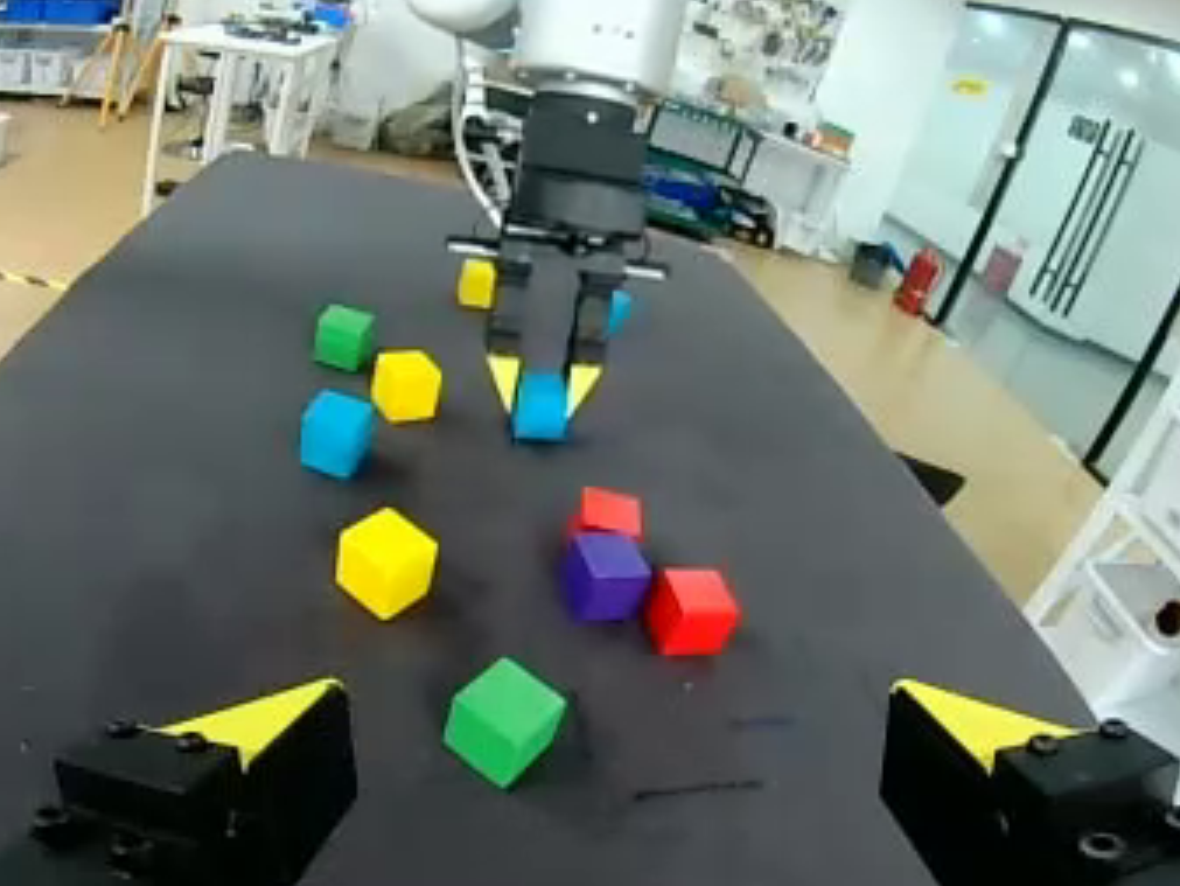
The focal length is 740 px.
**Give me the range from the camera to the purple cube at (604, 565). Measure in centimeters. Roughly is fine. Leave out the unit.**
33

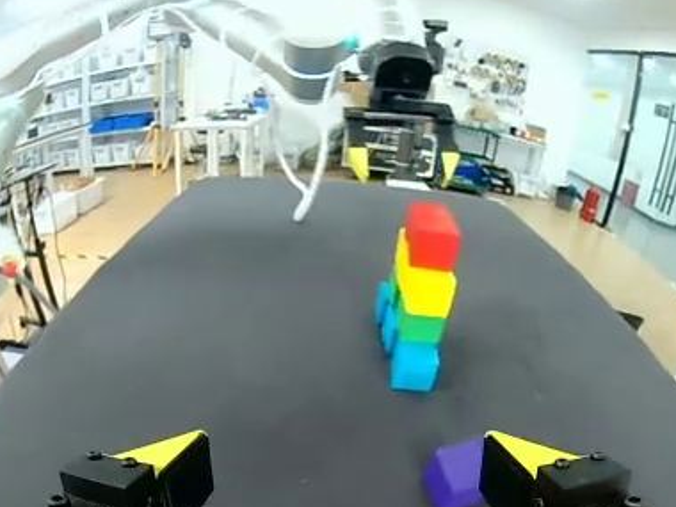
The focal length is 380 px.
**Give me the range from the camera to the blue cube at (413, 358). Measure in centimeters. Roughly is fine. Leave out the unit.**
27

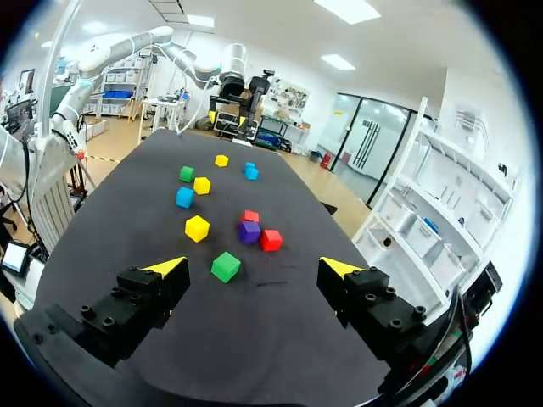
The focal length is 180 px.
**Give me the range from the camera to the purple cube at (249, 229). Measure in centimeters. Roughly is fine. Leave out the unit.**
33

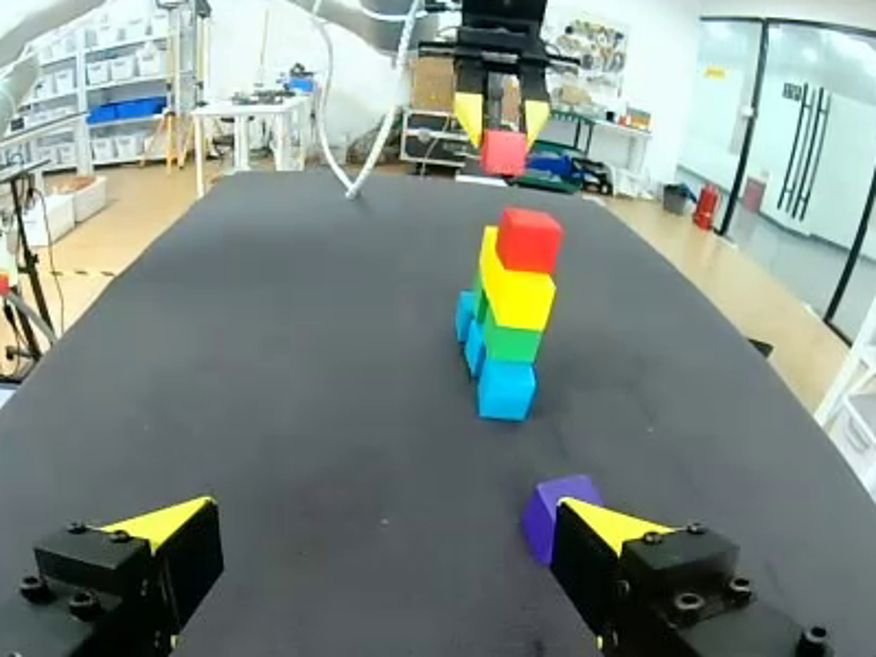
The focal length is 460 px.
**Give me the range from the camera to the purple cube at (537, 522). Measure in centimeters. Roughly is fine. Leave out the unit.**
21

